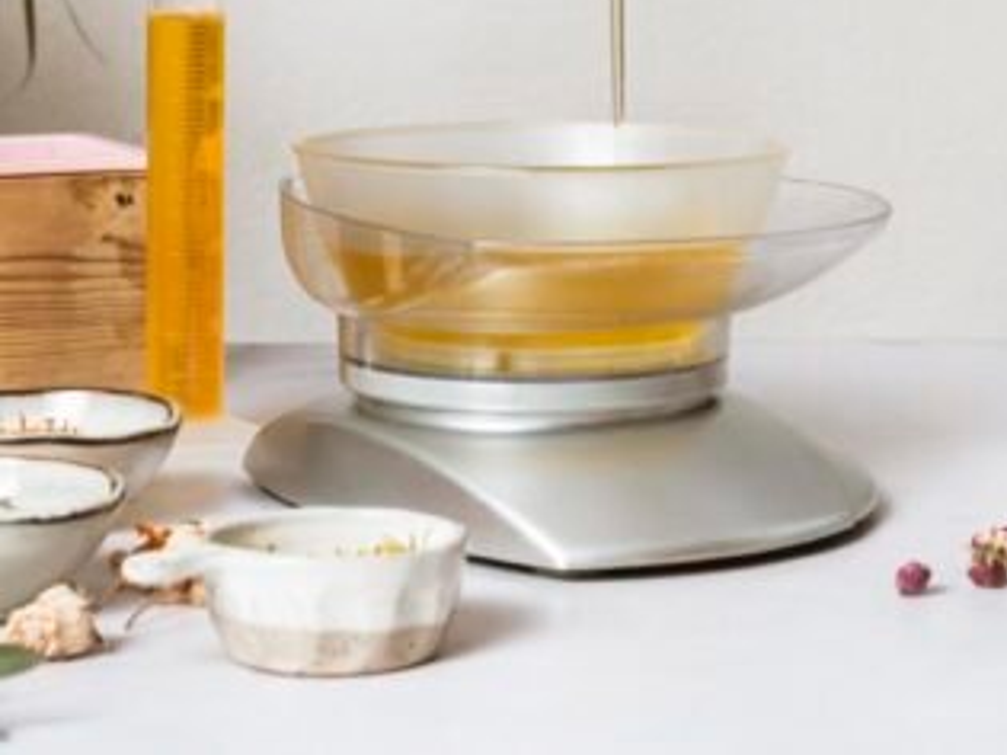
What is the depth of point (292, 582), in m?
1.028
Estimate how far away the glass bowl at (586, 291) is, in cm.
119.6
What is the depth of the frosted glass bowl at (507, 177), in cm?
119.9
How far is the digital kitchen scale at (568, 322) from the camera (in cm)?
119.2
